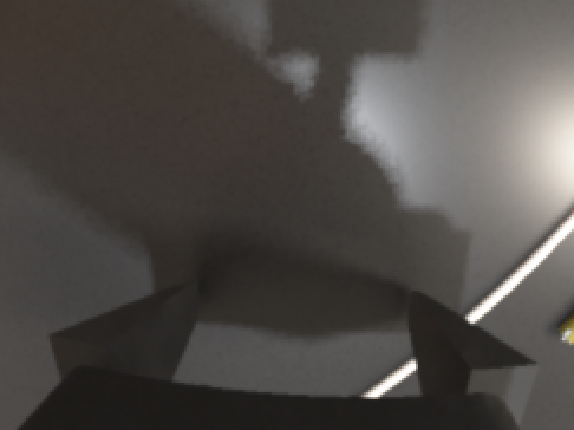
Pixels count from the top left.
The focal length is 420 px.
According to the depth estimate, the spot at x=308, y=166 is 16 cm from the camera.
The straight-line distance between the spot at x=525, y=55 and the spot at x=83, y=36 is 18 cm.
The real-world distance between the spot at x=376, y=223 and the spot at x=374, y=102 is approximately 5 cm.
